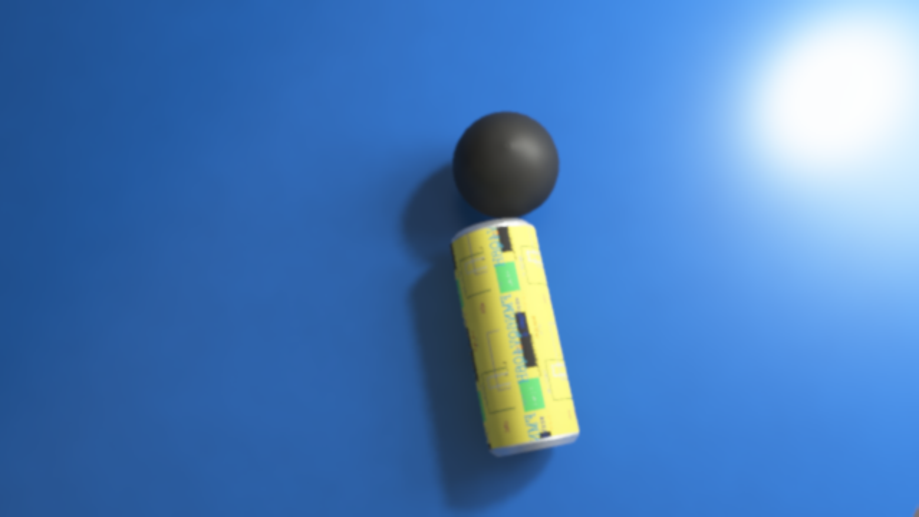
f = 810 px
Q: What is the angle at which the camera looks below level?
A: about 76 degrees
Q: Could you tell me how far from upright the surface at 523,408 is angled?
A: about 82 degrees
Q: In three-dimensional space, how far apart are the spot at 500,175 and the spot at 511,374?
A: about 11.5 cm
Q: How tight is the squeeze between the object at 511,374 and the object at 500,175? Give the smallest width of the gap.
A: about 0.5 cm
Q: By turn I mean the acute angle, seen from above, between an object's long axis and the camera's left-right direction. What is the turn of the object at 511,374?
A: about 79 degrees
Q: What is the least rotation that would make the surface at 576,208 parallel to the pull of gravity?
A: about 90 degrees
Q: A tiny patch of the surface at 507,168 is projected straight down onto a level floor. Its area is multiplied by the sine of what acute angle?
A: about 66 degrees
